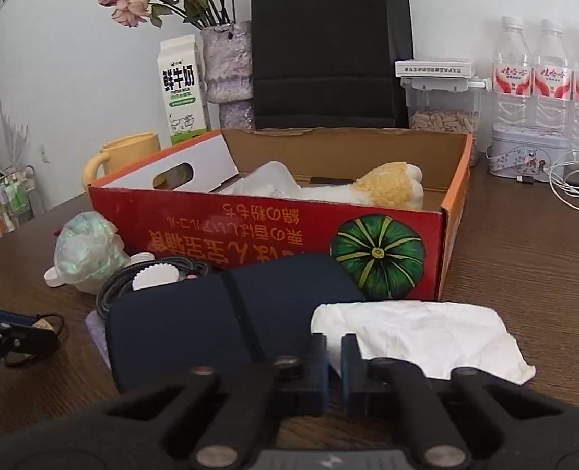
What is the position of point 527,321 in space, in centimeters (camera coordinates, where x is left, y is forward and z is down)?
(-14.8, 20.7, 5.4)

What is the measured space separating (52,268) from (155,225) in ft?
0.428

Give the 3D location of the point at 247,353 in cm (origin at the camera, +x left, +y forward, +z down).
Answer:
(2.1, 17.9, 5.6)

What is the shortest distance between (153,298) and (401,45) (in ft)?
1.696

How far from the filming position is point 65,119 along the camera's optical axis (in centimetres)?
127.7

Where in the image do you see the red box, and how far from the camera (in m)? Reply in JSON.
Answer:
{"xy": [280, 234], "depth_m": 0.255}

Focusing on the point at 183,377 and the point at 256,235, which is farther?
the point at 256,235

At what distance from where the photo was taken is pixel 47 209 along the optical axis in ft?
5.496

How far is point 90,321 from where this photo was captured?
25.4cm

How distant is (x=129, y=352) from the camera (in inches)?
6.68

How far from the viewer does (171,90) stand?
663 millimetres

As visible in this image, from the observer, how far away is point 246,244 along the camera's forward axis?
27.4 cm

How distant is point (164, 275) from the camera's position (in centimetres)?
27.5

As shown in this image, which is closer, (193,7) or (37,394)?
(37,394)

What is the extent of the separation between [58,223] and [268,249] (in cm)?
39.3

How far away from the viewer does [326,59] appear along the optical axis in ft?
1.810

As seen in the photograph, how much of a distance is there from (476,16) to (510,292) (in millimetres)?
479

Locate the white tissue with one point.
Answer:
(429, 333)

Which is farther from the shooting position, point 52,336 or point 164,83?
point 164,83
